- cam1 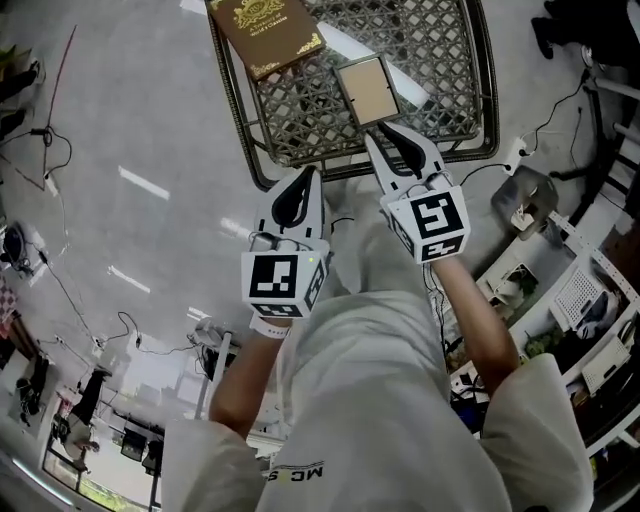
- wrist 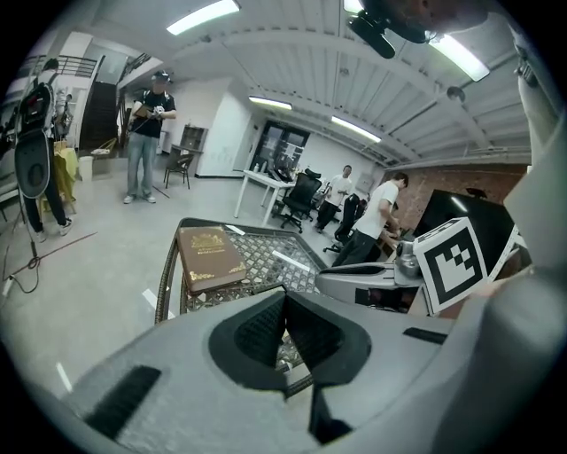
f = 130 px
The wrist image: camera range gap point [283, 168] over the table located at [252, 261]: 8.0 ft
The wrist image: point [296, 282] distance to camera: 1.5 ft
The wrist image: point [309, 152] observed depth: 14.1 ft
